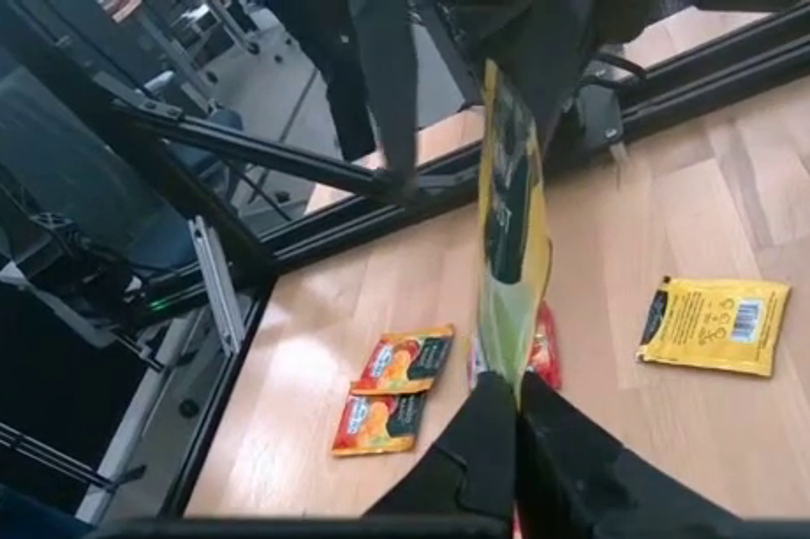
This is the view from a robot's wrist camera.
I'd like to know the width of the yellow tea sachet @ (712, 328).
roughly 74 millimeters
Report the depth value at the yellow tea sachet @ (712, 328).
roughly 335 millimeters
